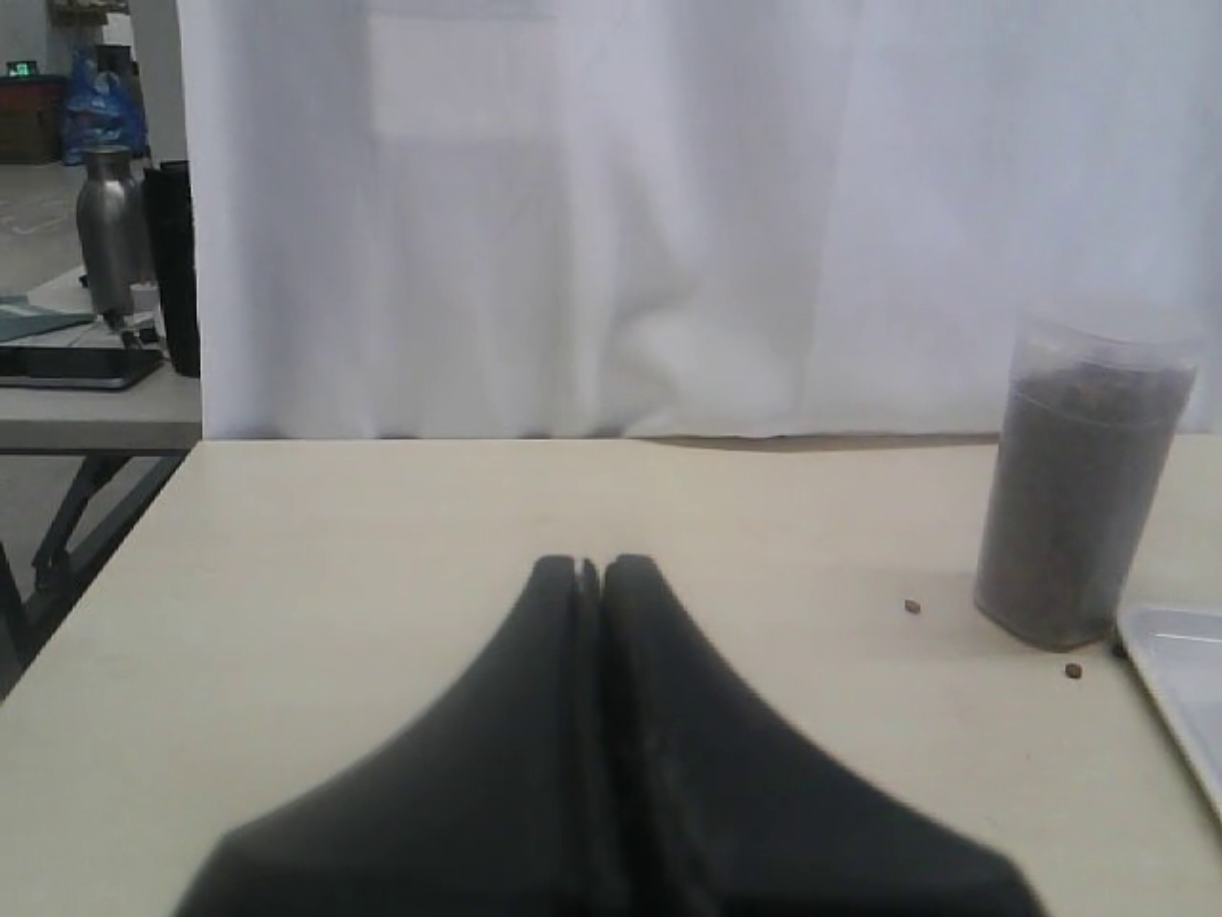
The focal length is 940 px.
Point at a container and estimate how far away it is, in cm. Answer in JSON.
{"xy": [1104, 371], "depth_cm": 44.1}
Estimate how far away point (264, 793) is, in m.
0.412
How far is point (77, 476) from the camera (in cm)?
107.3
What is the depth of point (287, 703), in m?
0.464
